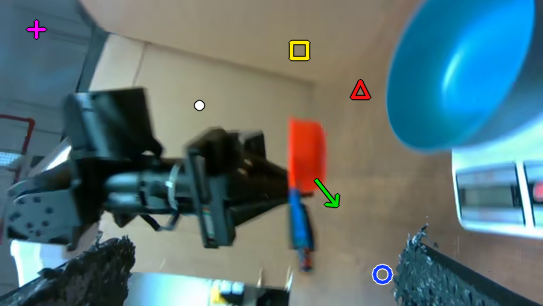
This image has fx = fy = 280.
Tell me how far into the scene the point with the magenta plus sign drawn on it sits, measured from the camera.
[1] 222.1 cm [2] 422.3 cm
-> 1
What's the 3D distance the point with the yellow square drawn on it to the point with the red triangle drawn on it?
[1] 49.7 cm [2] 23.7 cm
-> 2
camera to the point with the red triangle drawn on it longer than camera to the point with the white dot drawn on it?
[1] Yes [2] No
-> 2
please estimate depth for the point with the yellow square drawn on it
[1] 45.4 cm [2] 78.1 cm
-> 2
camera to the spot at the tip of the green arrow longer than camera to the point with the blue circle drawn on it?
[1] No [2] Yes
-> 2
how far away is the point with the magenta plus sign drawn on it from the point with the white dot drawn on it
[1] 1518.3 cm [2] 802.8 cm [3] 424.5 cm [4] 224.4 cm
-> 4
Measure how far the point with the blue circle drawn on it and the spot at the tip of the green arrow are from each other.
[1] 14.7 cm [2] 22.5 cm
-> 2
